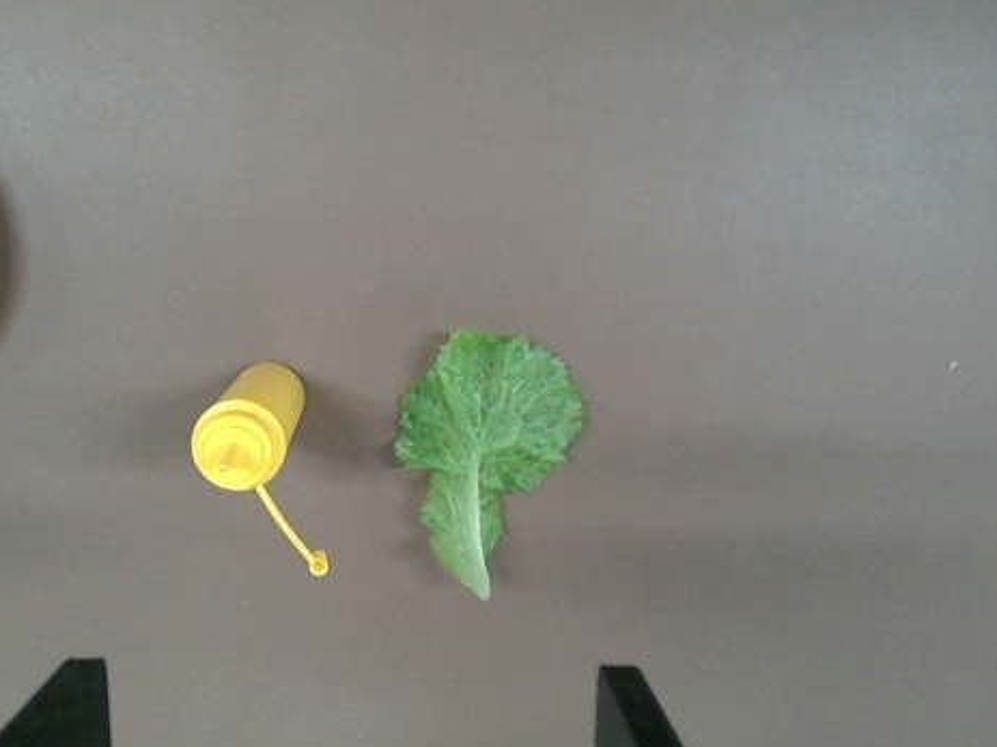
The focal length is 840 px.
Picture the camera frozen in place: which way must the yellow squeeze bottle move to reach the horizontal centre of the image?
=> right
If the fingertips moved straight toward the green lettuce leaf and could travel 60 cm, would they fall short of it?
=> no
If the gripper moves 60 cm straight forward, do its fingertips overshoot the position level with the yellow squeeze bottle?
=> yes
